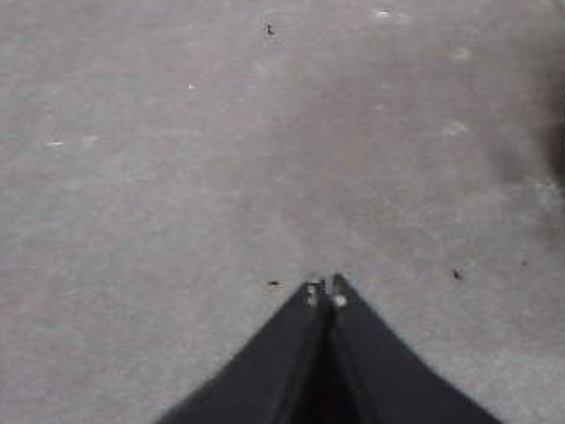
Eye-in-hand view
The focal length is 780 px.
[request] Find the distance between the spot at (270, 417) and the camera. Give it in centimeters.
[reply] 8.7
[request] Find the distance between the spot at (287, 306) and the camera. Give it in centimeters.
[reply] 11.9
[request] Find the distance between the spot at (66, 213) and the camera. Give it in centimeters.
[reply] 36.4
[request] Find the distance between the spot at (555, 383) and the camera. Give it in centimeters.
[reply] 26.5
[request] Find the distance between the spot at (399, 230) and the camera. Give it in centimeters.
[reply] 33.5
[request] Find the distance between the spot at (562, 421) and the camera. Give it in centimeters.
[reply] 25.3
